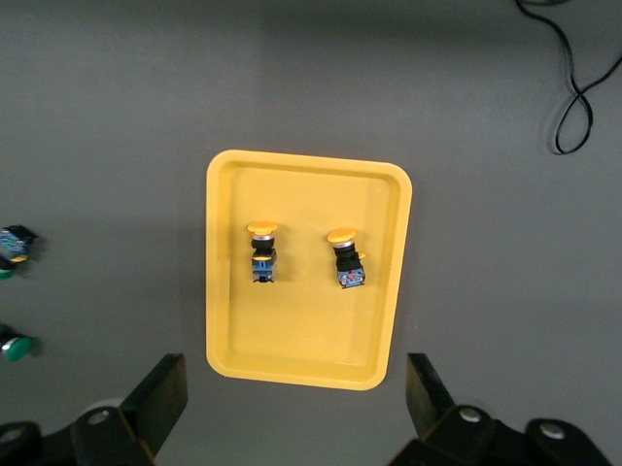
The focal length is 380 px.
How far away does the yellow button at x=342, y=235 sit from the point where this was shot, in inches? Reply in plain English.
The z-distance from the camera to the yellow button at x=342, y=235 is 19.7 inches.

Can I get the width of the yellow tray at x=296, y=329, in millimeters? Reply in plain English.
Side to side, the width of the yellow tray at x=296, y=329 is about 266 millimeters.

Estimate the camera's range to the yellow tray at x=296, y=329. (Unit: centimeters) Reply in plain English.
Measured from the camera, the yellow tray at x=296, y=329 is 56.8 centimeters away.

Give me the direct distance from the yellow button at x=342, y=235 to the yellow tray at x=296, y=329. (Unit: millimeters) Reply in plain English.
The distance separating the yellow button at x=342, y=235 and the yellow tray at x=296, y=329 is roughly 171 millimeters.

